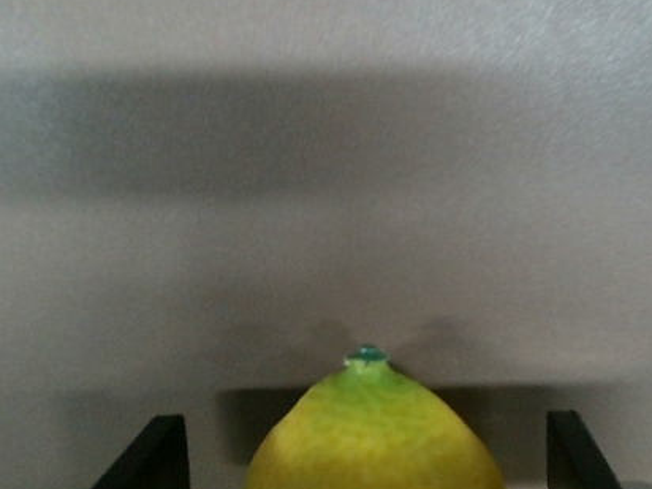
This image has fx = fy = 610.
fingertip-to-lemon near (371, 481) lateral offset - right: 3 mm
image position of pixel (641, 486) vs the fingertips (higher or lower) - lower
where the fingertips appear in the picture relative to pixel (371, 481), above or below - above
